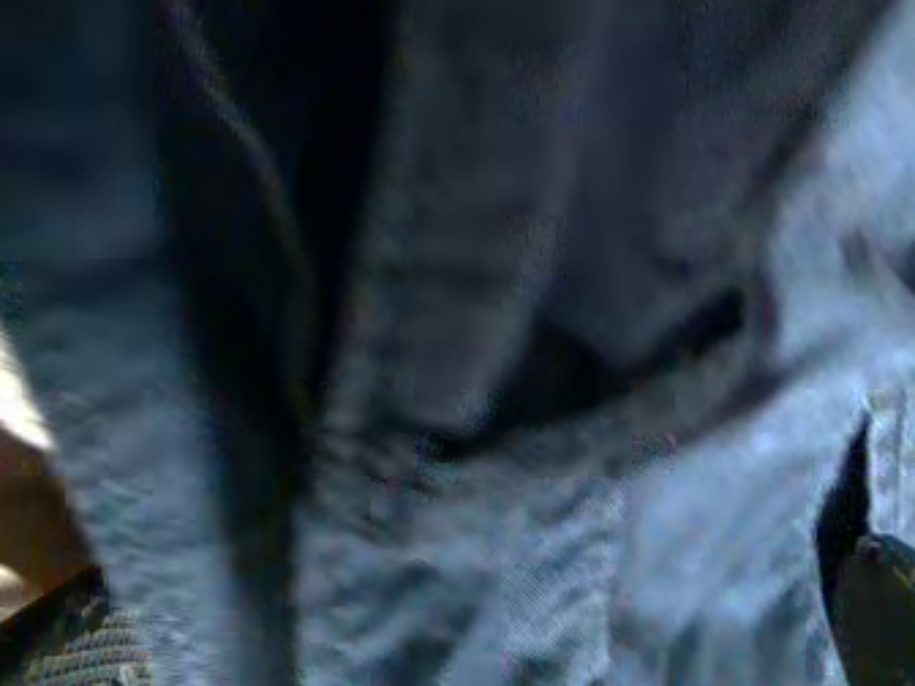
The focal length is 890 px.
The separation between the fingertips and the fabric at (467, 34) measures 58 millimetres.
